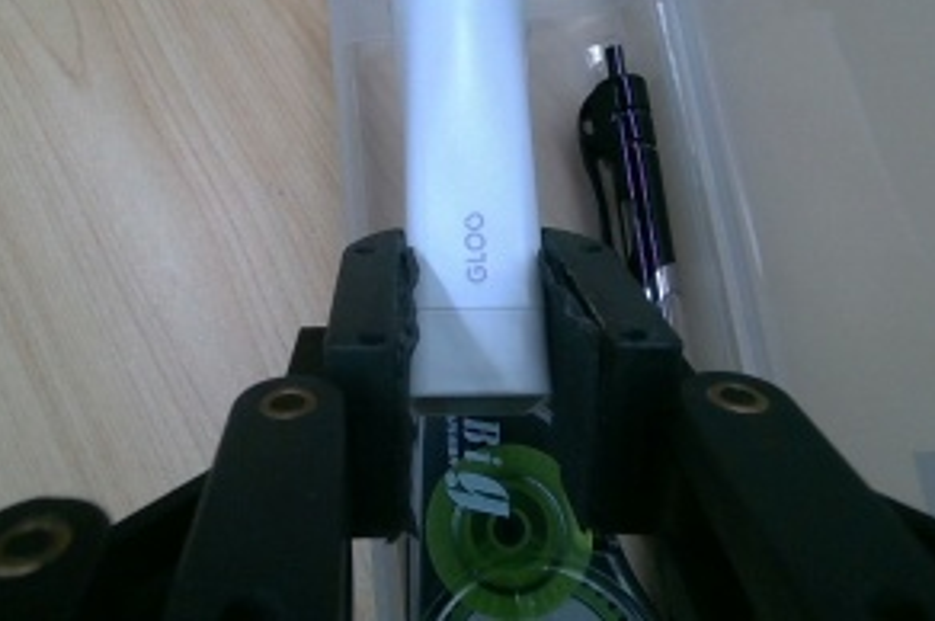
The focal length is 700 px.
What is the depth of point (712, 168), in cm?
15.9
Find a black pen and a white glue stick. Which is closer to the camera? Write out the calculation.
Black pen: at (632, 164), depth: about 15.3 cm
White glue stick: at (469, 123), depth: about 10.1 cm
Compare the depths: 10.1 < 15.3
Closer: white glue stick
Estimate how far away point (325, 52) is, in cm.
17.3
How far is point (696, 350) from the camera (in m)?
0.149
